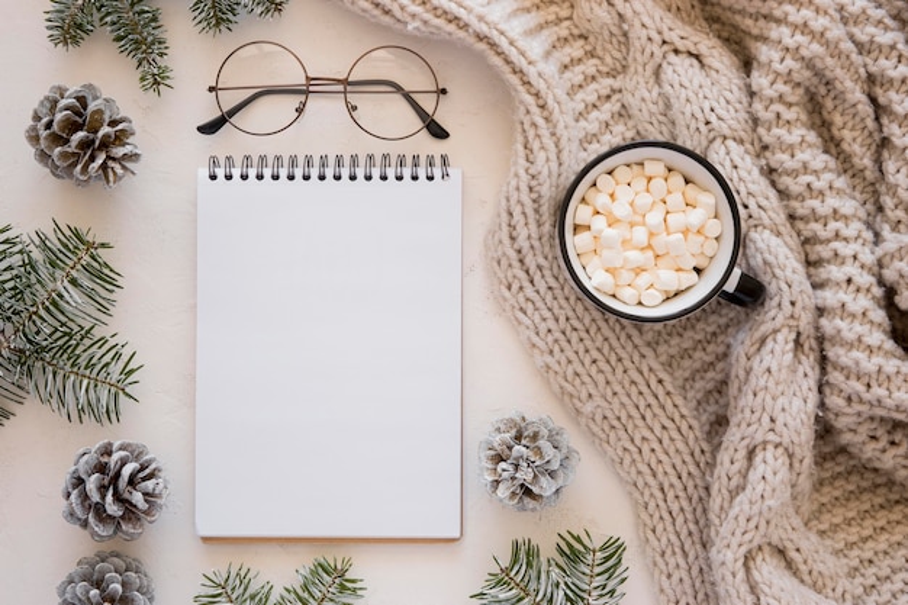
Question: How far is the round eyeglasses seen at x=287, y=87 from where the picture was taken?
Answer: 72.6 cm

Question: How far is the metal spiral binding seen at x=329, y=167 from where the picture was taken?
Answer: 72.5 cm

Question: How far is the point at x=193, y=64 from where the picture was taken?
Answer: 72.9 cm

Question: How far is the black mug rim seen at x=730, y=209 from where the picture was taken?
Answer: 67.5 cm

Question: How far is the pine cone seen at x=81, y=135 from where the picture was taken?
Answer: 69.1 cm

